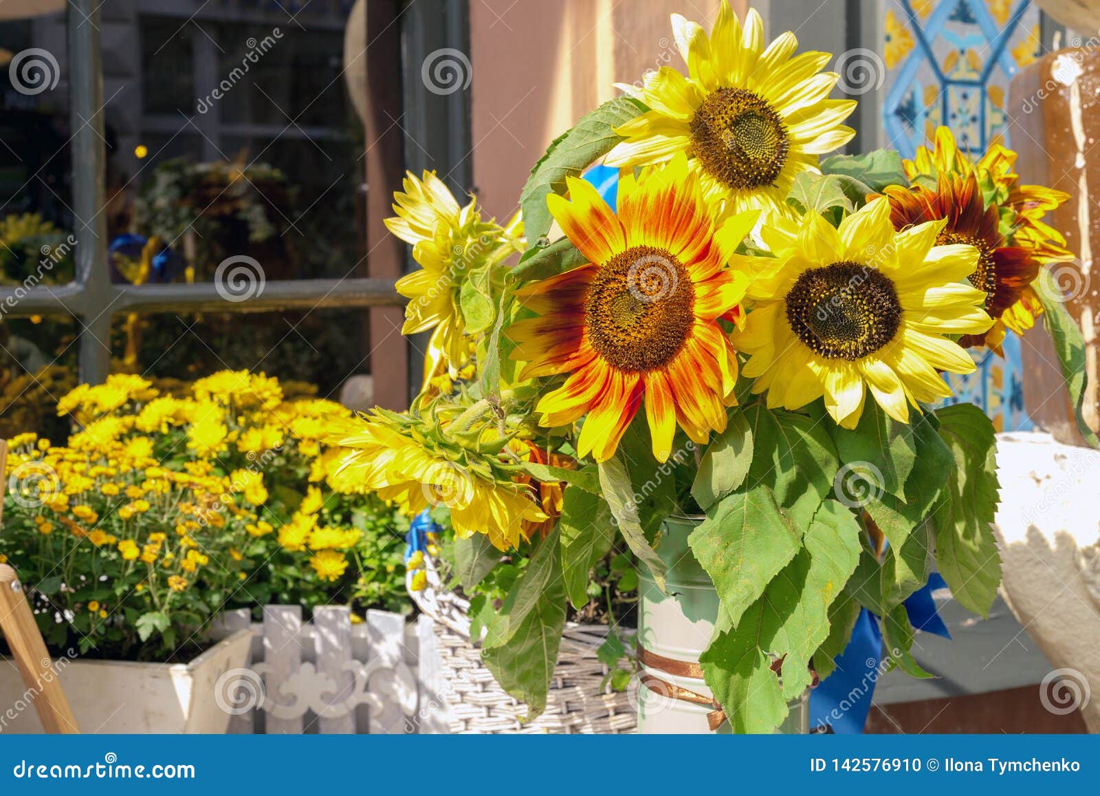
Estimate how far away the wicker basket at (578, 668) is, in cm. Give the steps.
Edge pixels: (420, 682), (634, 682)
Real size: about 23.7 cm
Size in pixels = 634 - 420 = 214 px
Focal length: about 1000 px
Distance from the camera = focal length * real size / size in pixels = 1000 * 23.7 / 214 = 110.7 cm
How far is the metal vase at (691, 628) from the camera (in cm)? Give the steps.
Edge pixels: (695, 517), (695, 733)
Real size: about 16.6 cm
Size in pixels = 733 - 517 = 216 px
Distance from the camera = focal length * real size / size in pixels = 1000 * 16.6 / 216 = 76.9 cm
